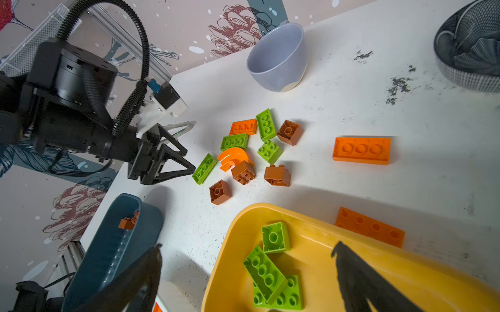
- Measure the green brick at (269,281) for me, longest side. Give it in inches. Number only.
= 2.4
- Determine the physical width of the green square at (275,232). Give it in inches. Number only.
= 1.4
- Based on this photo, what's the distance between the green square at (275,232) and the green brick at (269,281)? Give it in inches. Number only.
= 2.1
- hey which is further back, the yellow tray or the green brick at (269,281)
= green brick
